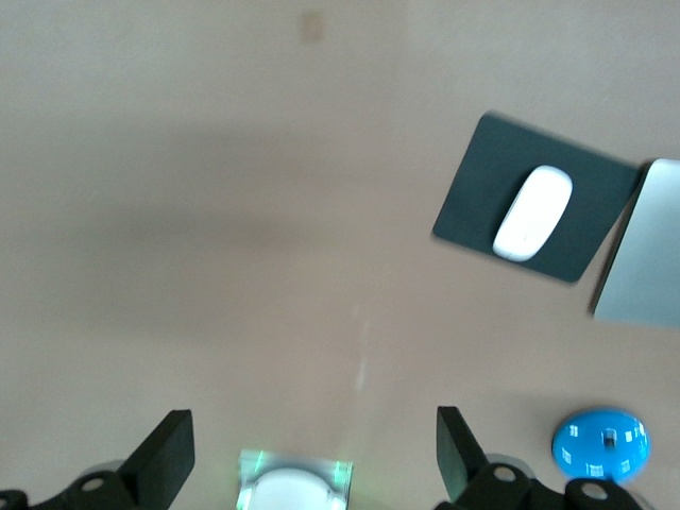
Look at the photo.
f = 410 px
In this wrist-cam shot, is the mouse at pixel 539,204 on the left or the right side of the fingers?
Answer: Right, as far as I can tell.
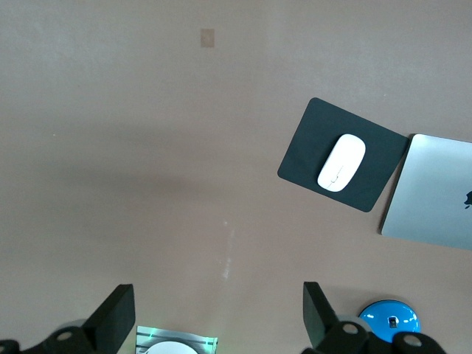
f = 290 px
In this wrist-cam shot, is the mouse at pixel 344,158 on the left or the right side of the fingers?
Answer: Right, as far as I can tell.
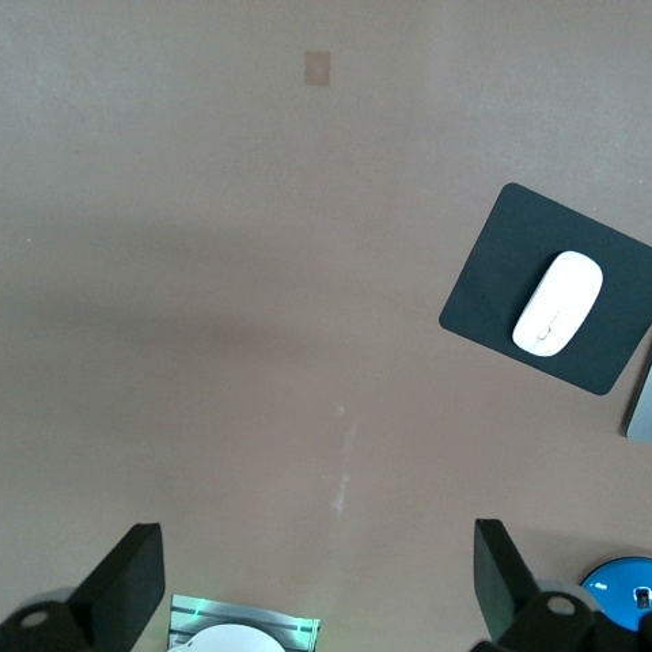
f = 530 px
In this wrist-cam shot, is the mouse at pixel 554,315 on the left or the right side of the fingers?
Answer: Right, as far as I can tell.
